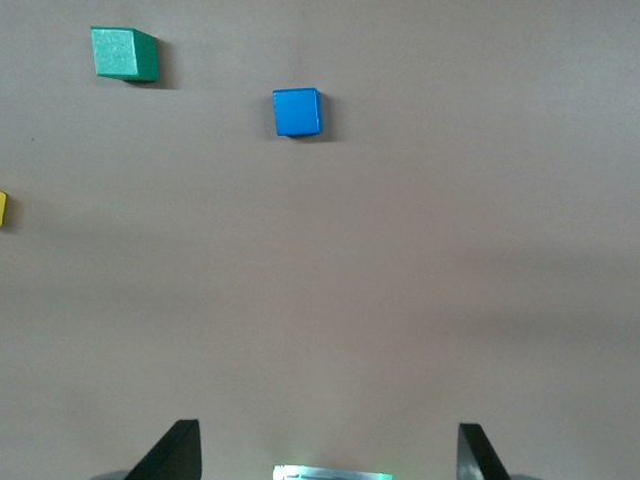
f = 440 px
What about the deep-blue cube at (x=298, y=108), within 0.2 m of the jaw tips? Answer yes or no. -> no
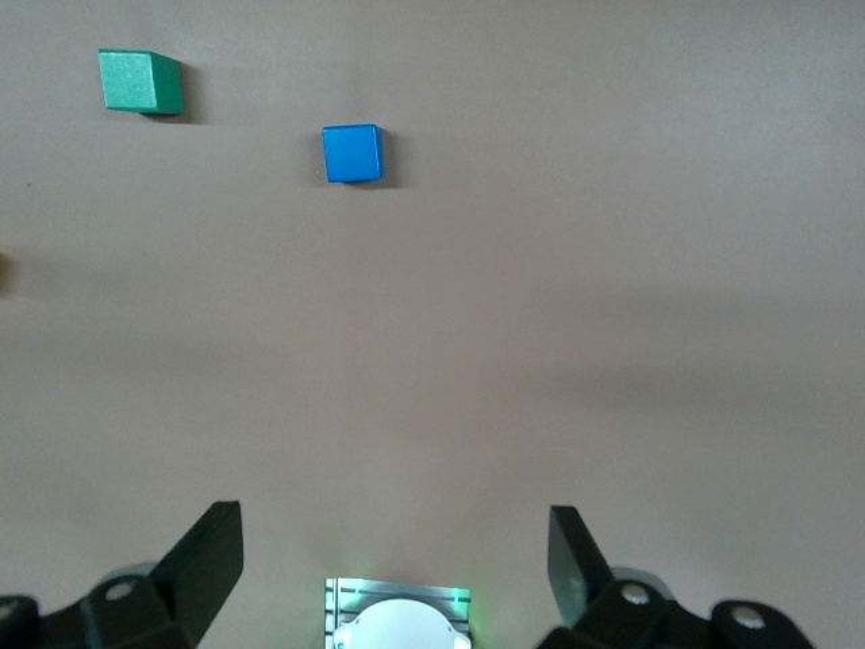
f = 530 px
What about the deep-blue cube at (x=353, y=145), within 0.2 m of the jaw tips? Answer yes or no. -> no
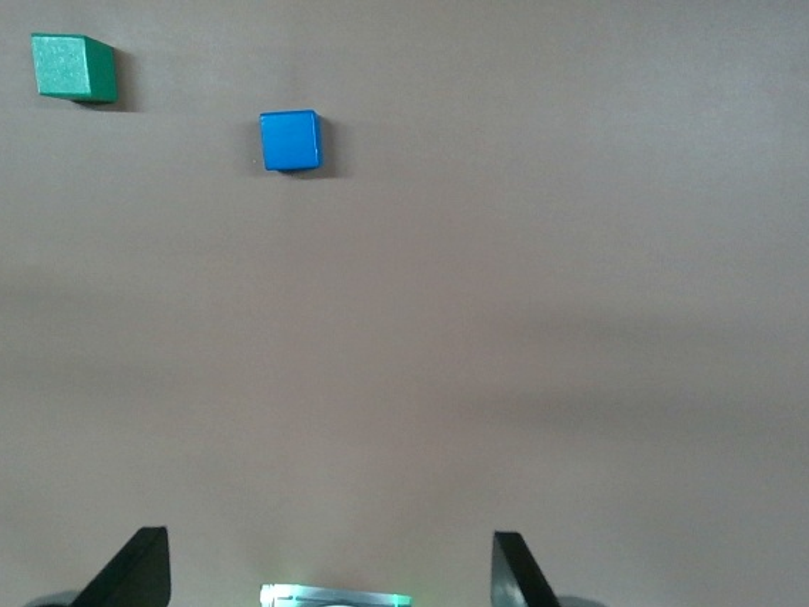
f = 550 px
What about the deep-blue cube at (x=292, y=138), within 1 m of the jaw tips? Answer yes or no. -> yes
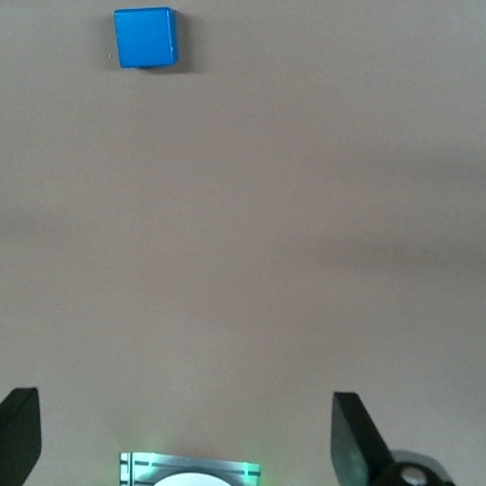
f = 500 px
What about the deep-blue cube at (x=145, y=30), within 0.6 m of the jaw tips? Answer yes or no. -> yes
